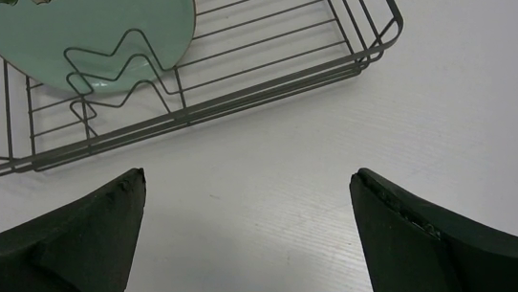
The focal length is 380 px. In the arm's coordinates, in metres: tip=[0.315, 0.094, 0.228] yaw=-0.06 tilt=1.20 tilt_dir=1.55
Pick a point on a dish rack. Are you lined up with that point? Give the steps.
Dish rack: at (297, 11)
Spot straight below the gripper: (273, 225)
Gap right in the picture ~ 0.037 m
Gap up in the picture ~ 0.243 m
Picture right, in the arm's axes = (cos(yaw), sin(yaw)) = (cos(-0.06), sin(-0.06)) = (0.998, -0.060)
Picture up, in the arm's axes = (-sin(yaw), cos(yaw)) = (0.060, 0.998)
Move = gap right * picture right + gap up * picture up = 0.037 * (0.998, -0.060) + 0.243 * (0.060, 0.998) = (0.052, 0.240) m
Goal = tip + move = (0.315, 0.094) + (0.052, 0.240) = (0.367, 0.334) m
Length of the move = sqrt(0.052**2 + 0.240**2) = 0.246 m
Lined up (within 0.02 m)? 0.246 >= 0.02, so no
